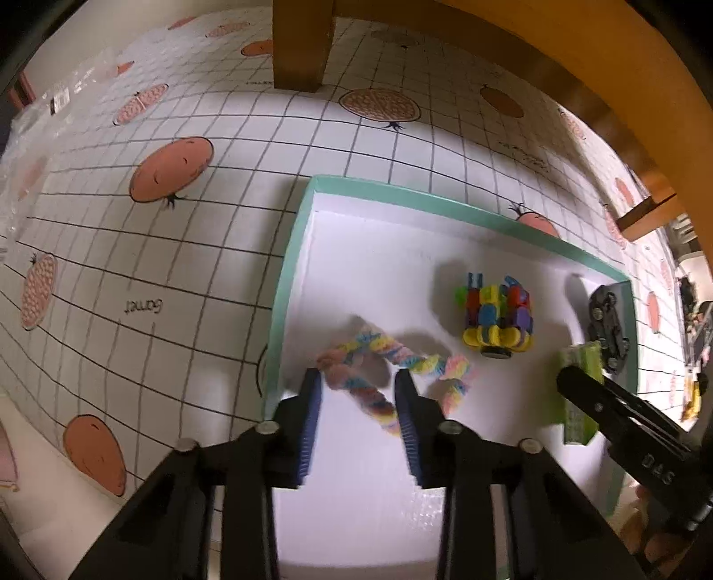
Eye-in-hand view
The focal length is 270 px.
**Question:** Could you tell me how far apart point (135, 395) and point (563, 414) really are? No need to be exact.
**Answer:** Best guess: 279 millimetres.

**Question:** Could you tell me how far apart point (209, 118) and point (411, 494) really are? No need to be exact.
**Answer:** Best guess: 300 millimetres.

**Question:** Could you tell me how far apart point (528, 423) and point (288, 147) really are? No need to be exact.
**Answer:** Best guess: 246 millimetres.

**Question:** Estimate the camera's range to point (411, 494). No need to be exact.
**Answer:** Somewhere near 120 millimetres.

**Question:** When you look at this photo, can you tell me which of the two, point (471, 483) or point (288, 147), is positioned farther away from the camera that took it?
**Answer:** Farther: point (288, 147)

